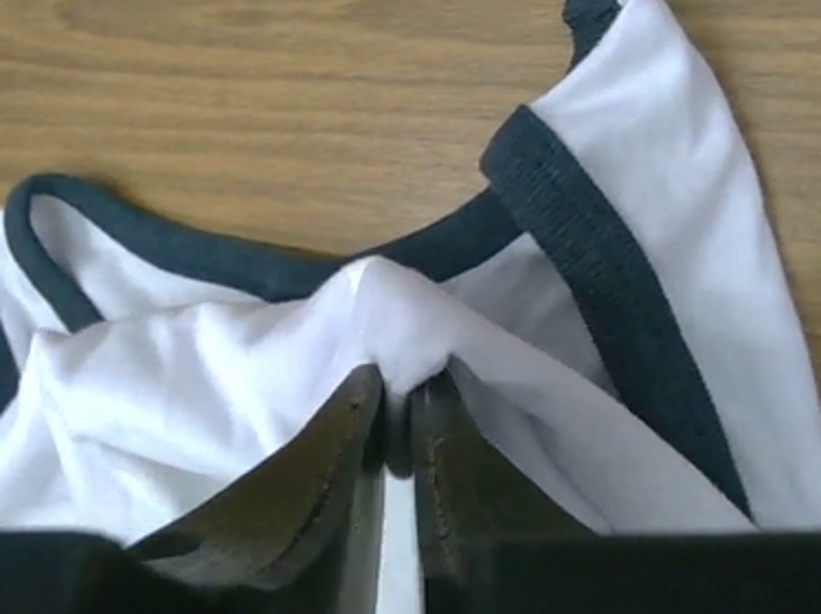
tcp to the fabric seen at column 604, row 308 along the approach axis, how far
[millimeters]
28 mm
Which side of the fingers is the fabric on, and how far over?
(a) 41 mm right (b) 41 mm left
a
